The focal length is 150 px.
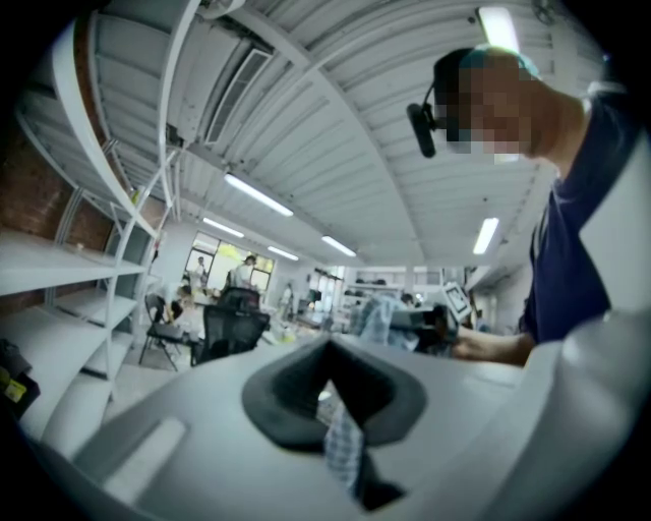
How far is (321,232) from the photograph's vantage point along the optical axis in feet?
11.153

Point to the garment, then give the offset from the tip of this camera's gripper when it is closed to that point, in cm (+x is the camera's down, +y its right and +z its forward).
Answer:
(377, 317), offset (2.6, 6.4, 9.0)

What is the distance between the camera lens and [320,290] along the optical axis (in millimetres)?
4650

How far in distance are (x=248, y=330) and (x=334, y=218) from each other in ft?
8.659

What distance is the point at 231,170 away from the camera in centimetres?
157.1

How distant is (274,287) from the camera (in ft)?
14.780

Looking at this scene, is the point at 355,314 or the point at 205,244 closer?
the point at 355,314

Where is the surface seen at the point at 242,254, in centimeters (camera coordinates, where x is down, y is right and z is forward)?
(-21.7, -290.2, 494.6)

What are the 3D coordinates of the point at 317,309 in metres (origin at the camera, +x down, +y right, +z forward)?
(1.502, -0.255, 4.588)

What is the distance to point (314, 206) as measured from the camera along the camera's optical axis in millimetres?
2829

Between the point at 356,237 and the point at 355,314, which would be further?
the point at 356,237

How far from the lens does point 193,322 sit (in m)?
2.622

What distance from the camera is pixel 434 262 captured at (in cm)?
376.1

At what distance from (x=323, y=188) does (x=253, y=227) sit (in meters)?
2.589

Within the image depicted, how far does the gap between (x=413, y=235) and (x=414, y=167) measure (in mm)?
1452

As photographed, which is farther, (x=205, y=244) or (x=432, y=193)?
(x=205, y=244)

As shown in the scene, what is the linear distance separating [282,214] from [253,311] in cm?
270.7

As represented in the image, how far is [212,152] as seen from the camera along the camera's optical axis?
165.4 cm
